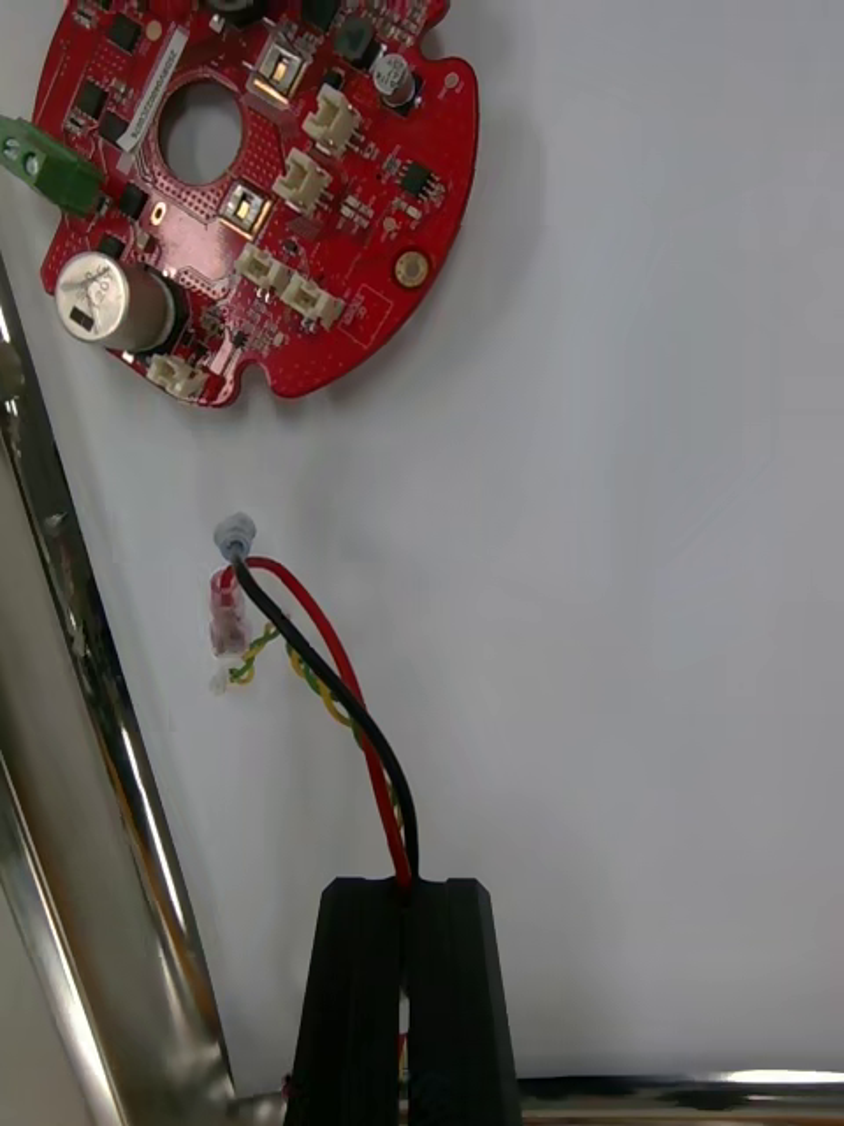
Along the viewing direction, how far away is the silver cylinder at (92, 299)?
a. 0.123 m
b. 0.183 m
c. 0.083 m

a.

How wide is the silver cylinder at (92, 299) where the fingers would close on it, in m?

0.015 m

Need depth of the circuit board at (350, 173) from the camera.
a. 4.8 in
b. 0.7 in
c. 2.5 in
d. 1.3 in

a.

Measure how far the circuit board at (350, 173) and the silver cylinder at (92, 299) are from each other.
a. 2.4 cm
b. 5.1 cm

b.

